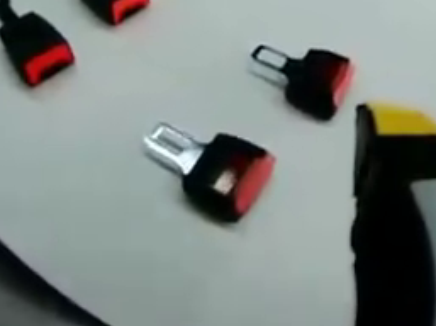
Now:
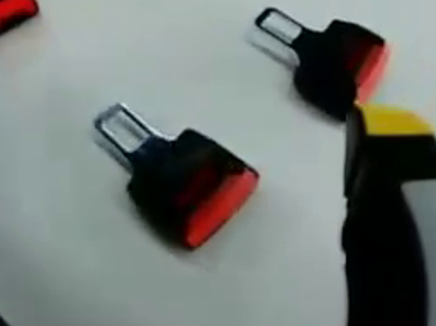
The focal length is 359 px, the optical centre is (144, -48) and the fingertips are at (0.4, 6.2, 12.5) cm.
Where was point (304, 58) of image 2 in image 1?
[291, 79]
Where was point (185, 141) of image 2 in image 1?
[219, 142]
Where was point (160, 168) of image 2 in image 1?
[205, 161]
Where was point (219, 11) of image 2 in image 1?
[221, 48]
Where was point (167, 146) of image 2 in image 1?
[205, 148]
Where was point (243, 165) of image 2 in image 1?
[265, 153]
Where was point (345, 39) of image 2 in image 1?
[319, 63]
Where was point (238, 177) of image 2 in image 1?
[262, 160]
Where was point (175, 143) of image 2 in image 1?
[211, 145]
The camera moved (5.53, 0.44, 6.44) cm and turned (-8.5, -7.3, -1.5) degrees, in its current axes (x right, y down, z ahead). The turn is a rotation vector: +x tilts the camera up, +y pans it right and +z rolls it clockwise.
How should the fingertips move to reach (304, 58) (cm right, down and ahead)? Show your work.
Match in image 1: (291, 79)
Lens distortion: too large to triangulate
Estimated depth ≈ 18.6 cm
Right of the camera ≈ 9.2 cm
Down from the camera ≈ 6.1 cm
Offset = (right, down, depth) - fingertips = (9.2, 6.1, 18.6) - (0.4, 6.2, 12.5) = (8.8, -0.1, 6.1) cm
Between the fingers? no
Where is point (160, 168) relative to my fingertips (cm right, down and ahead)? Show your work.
Match in image 1: (205, 161)
Lens distortion: too large to triangulate
Estimated depth ≈ 14.4 cm
Right of the camera ≈ 0.7 cm
Down from the camera ≈ 10.0 cm
Offset = (right, down, depth) - fingertips = (0.7, 10.0, 14.4) - (0.4, 6.2, 12.5) = (0.3, 3.8, 1.9) cm
Between the fingers? no
